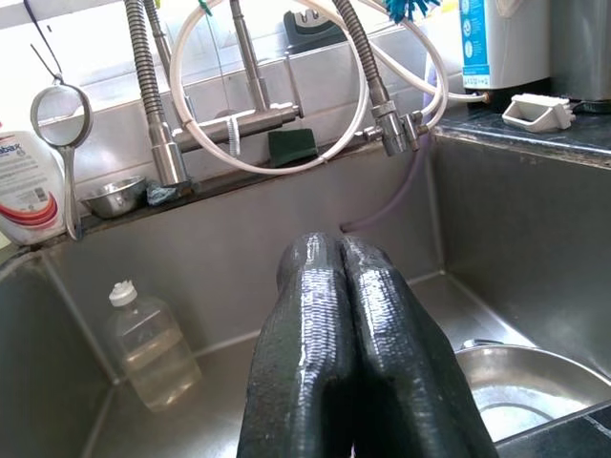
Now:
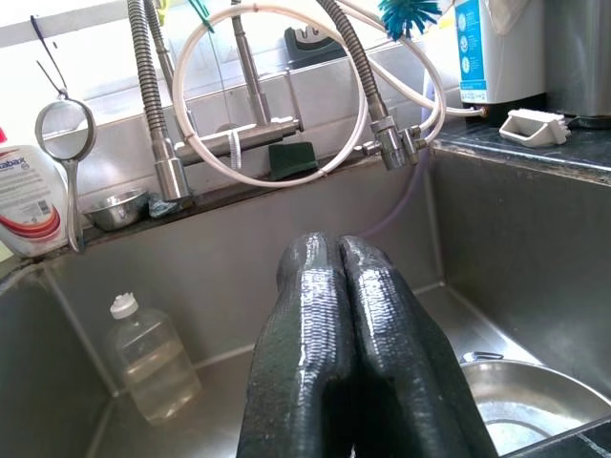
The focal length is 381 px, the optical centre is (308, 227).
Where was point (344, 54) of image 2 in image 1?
[344, 39]
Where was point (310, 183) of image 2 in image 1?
[310, 170]
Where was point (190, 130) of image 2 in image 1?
[188, 116]
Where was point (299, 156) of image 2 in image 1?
[299, 142]
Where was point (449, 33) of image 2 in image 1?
[452, 17]
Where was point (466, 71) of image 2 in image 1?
[469, 55]
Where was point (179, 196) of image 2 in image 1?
[176, 181]
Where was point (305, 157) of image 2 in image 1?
[305, 144]
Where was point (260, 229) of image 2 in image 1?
[259, 217]
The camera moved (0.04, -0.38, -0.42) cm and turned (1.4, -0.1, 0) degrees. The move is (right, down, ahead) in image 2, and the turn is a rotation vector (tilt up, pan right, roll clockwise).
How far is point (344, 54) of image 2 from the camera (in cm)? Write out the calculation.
In image 1: (344, 39)
Lens distortion: small
Without the rotation = (344, 39) rotated by (-1.4, 0.1, 0) degrees = (344, 50)
Shift in y = 50 - 54 = -4 px, too small to triangulate
Estimated depth ≈ 54.7 cm
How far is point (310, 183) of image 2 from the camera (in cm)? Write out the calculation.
In image 1: (310, 170)
Lens distortion: small
Without the rotation = (310, 170) rotated by (-1.4, 0.1, 0) degrees = (311, 179)
Shift in y = 179 - 183 = -4 px, too small to triangulate
Estimated depth ≈ 51.2 cm
